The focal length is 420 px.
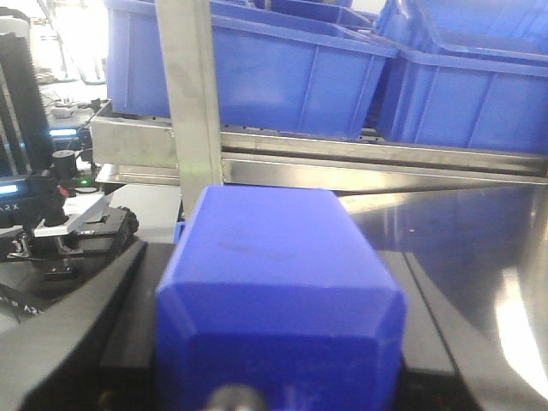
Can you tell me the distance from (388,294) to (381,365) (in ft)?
0.04

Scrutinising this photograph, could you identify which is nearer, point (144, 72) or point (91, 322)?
point (91, 322)

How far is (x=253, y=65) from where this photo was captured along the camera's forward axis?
667 millimetres

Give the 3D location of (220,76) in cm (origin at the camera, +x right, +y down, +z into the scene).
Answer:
(-6.7, -17.1, 66.5)

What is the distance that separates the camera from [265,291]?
0.227ft

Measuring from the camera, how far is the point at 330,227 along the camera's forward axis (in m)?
0.10

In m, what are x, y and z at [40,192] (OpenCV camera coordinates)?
(-0.625, 0.020, 1.198)

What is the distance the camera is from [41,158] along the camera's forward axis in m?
1.36

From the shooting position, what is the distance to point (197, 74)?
1.811ft

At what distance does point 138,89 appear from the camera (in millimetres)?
640

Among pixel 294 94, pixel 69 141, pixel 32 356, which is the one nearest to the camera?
pixel 32 356

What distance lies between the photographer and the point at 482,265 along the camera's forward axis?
498 mm

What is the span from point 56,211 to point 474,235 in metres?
1.10

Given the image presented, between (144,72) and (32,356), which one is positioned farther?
(144,72)

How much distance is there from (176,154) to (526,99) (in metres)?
0.57

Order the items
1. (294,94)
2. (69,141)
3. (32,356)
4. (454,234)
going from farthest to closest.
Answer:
(69,141)
(294,94)
(454,234)
(32,356)

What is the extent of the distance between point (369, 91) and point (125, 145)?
1.343 ft

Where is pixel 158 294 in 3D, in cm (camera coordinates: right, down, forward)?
(-1.7, 1.8, 7.0)

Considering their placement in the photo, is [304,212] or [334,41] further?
[334,41]

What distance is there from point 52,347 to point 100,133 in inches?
23.65

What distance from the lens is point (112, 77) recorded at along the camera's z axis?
2.068ft

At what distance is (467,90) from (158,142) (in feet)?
1.61

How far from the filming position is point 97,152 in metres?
0.63
